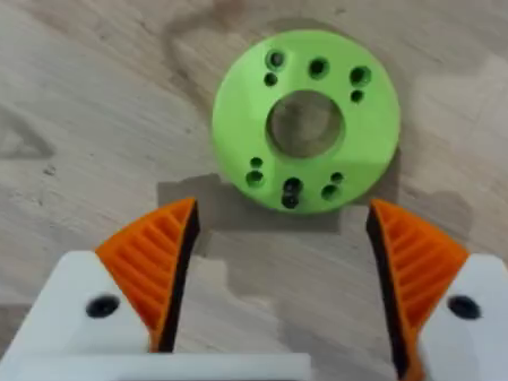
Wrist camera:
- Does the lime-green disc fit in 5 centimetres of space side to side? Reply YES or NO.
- NO
